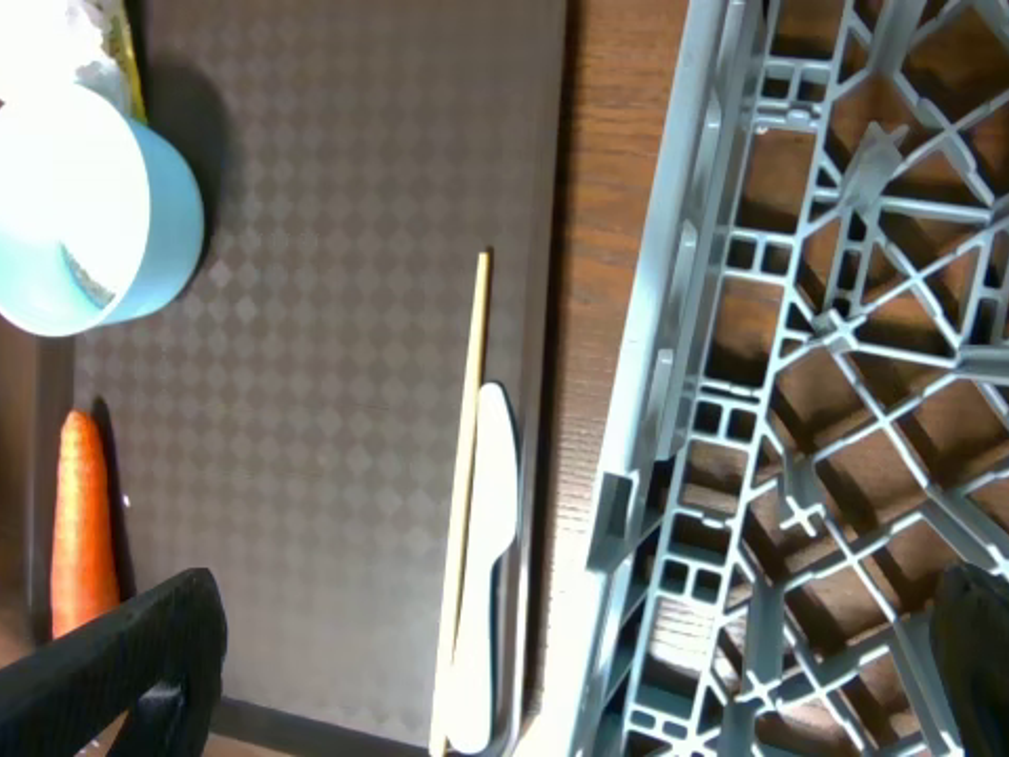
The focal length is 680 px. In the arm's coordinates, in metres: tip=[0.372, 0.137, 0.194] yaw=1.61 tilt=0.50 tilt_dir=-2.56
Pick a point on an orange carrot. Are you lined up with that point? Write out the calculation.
Orange carrot: pixel (83, 581)
Going straight down, the gripper lands at: (715, 457)
Gap right in the image ≈ -0.329 m
Gap up in the image ≈ -0.077 m
Image right, in the arm's axes = (cos(yaw), sin(yaw)) = (cos(1.61), sin(1.61)) = (-0.039, 0.999)
Image up, in the arm's axes = (-sin(yaw), cos(yaw)) = (-0.999, -0.039)
Move = gap right × image right + gap up × image up = -0.329 × (-0.039, 0.999) + (-0.077) × (-0.999, -0.039) = (0.090, -0.326) m
New position = tip + move = (0.372, 0.137) + (0.090, -0.326) = (0.462, -0.189) m
Length of the move = √(0.090² + (-0.326)²) = 0.338 m
Lined up (within 0.02 m)? 0.338 ≥ 0.02, so no
